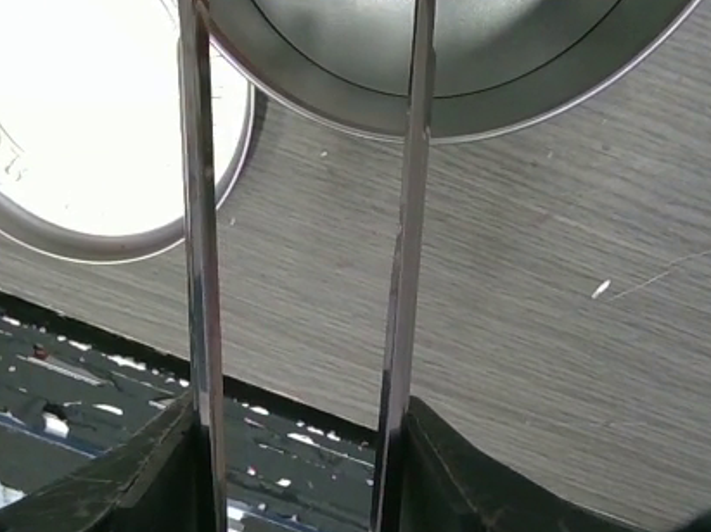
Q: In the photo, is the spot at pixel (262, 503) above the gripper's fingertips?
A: No
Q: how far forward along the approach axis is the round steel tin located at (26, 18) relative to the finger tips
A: 15.1 cm
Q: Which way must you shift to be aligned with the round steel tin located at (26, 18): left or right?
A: Left
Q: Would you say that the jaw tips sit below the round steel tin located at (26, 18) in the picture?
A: Yes
